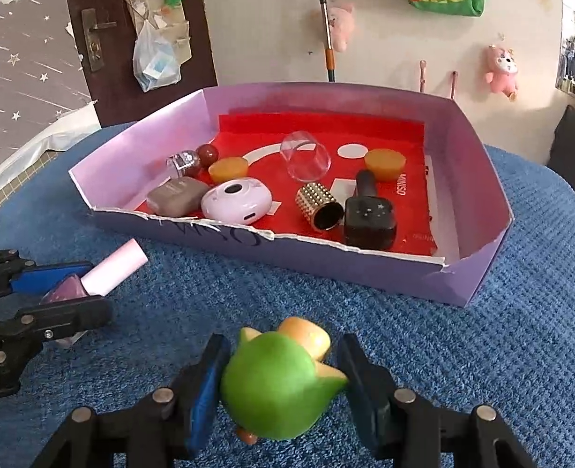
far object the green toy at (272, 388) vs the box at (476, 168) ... box
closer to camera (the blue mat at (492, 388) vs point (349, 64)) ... blue mat at (492, 388)
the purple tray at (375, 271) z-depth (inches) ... 5.8
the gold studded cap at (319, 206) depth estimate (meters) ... 0.191
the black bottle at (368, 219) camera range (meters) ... 0.179
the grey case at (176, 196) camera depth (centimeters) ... 22.1
